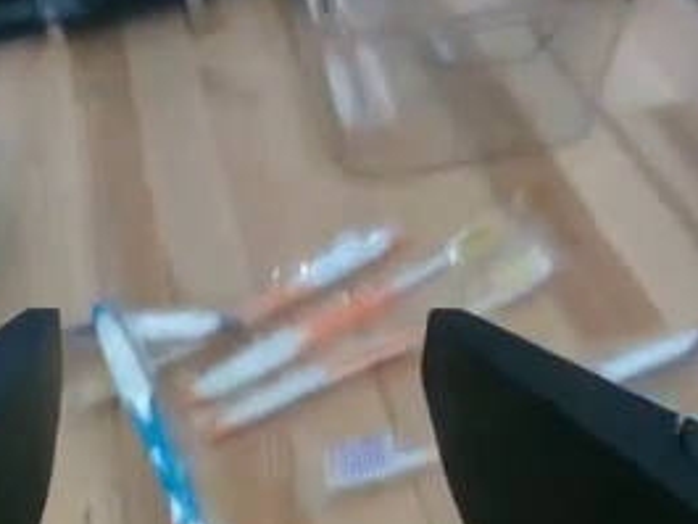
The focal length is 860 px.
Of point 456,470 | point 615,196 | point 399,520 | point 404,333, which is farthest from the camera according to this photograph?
point 615,196

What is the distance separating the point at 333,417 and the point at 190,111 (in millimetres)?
240

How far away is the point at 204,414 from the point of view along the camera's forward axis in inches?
15.50

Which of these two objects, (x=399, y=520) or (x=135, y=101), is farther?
(x=135, y=101)

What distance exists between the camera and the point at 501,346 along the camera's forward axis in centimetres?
9.9

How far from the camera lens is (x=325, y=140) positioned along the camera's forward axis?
1.669 feet

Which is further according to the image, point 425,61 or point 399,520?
point 425,61

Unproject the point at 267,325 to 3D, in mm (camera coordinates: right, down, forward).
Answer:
(-41, 31, 427)

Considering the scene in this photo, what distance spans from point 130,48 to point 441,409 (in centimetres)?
54.1

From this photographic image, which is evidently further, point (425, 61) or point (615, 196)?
point (615, 196)

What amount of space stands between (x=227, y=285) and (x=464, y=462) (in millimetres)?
353

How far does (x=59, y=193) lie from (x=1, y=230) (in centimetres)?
4.2

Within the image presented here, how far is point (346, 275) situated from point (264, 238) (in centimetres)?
5.1

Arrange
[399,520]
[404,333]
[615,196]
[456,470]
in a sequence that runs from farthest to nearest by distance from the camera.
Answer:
[615,196] → [404,333] → [399,520] → [456,470]

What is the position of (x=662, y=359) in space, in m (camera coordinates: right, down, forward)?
(0.131, 0.041, 0.403)

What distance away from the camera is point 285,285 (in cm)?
44.2

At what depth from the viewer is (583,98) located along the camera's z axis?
486mm

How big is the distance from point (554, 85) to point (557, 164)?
0.04m

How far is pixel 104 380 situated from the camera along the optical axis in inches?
16.10

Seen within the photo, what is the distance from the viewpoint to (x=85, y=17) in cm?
61.8

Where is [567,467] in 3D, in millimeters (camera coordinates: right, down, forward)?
(19, 18, 81)

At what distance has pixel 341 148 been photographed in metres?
0.49

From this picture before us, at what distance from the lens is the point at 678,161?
0.49 m
